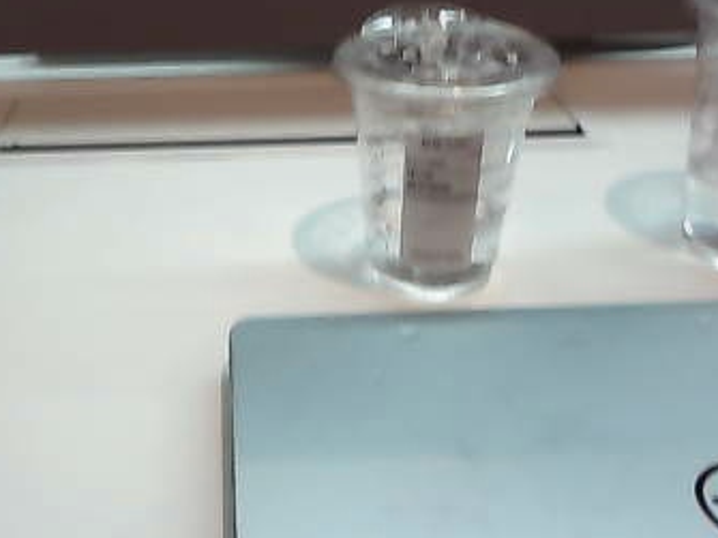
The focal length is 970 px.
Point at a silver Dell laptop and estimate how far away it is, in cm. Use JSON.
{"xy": [669, 472], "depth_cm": 31.5}
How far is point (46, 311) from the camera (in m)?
0.453
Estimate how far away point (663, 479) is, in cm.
31.3
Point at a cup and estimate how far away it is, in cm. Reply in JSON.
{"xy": [444, 80], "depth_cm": 40.1}
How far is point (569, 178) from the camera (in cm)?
56.1
